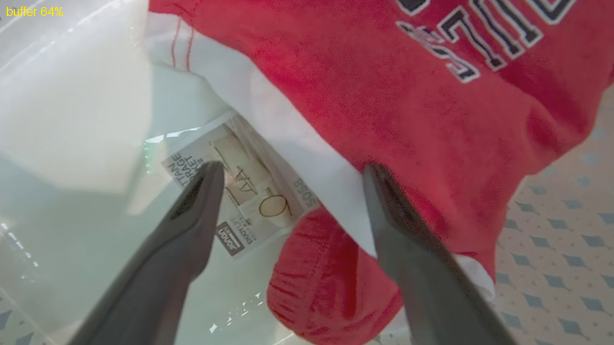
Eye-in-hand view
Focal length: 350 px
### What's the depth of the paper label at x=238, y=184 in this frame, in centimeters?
It's 17.1 cm away.

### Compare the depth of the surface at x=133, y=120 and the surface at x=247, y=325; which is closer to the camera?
I'd say the surface at x=133, y=120.

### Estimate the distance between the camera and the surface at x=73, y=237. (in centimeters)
Approximately 15.2 cm.

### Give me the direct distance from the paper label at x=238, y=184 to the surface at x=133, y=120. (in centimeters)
Just about 5.6 cm.

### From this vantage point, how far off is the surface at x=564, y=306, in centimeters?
The surface at x=564, y=306 sits about 15.3 cm away.

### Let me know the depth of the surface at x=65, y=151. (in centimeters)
I'd estimate 14.2 cm.

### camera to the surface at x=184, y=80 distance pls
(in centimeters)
Approximately 15.1 cm.

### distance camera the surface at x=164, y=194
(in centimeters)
About 16.2 cm.

